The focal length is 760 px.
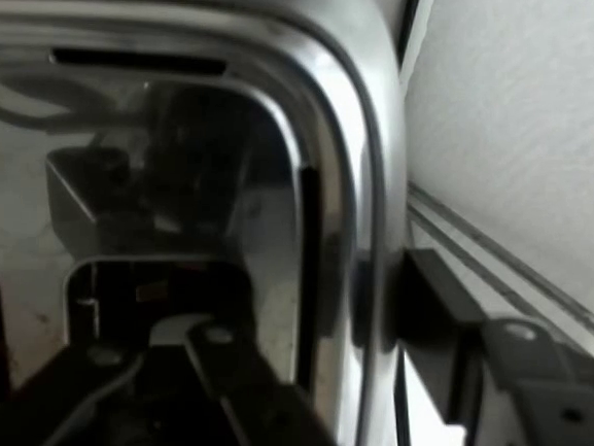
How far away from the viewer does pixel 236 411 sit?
0.098 m

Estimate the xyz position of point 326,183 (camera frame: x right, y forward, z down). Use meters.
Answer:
(0.005, 0.144, -0.007)

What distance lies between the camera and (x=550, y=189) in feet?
0.888

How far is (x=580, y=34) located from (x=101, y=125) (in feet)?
0.659

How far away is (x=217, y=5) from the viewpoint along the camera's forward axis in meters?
0.131

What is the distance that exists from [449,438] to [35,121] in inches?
14.45

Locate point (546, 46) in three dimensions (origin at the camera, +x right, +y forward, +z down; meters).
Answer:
(0.089, 0.291, -0.064)

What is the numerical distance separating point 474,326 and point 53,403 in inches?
2.92

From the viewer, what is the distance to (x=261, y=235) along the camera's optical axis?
0.484ft

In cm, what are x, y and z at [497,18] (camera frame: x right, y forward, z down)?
(8.0, 32.1, -8.3)

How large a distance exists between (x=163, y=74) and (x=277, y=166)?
2.7 cm

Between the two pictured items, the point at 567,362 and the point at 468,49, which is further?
the point at 468,49

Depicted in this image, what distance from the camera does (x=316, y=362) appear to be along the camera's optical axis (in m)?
0.157

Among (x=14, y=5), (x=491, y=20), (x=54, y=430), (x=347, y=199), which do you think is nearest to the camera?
(x=54, y=430)

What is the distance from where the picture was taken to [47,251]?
14.5 centimetres

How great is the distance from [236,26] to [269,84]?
0.012m

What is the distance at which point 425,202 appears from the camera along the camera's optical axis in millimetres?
350

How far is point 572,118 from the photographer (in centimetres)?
26.9

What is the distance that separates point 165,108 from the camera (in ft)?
0.449

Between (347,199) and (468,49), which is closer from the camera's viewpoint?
(347,199)

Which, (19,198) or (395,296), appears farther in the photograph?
(395,296)

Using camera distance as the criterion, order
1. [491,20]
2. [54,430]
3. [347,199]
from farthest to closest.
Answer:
[491,20] > [347,199] > [54,430]

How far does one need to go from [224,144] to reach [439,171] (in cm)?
21.6
